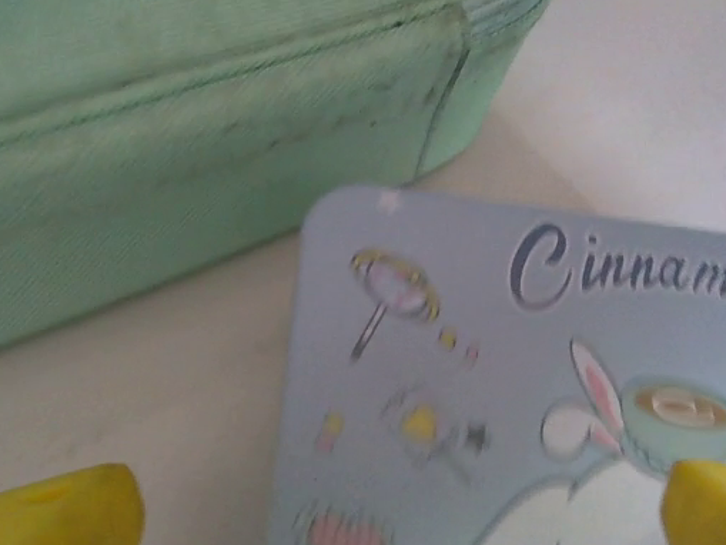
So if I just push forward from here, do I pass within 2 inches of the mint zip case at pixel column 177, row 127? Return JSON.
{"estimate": false}
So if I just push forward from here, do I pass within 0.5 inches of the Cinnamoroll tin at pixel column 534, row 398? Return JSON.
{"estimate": false}
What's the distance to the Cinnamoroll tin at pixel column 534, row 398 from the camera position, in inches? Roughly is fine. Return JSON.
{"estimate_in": 5}
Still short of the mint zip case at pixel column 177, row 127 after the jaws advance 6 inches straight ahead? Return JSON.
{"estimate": false}
